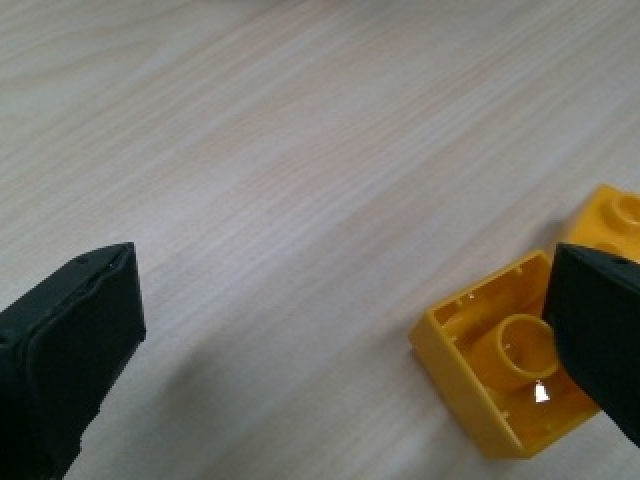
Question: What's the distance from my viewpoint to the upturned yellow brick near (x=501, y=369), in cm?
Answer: 9.1 cm

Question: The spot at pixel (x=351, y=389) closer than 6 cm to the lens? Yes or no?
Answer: no

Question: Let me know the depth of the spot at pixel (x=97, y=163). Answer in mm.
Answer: 136 mm

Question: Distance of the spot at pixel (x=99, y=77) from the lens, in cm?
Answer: 15.4 cm

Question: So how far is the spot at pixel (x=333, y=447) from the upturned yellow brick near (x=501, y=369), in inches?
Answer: 1.6 in

